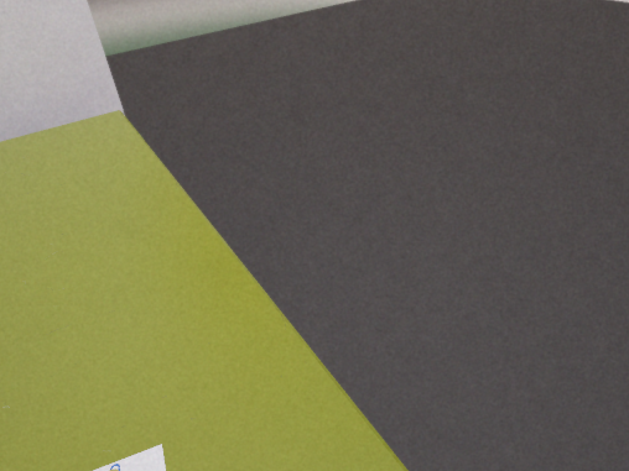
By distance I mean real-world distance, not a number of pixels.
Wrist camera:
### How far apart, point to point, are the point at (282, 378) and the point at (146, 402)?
55 mm

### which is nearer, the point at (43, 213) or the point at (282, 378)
the point at (282, 378)

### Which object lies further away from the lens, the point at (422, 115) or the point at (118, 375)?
the point at (422, 115)

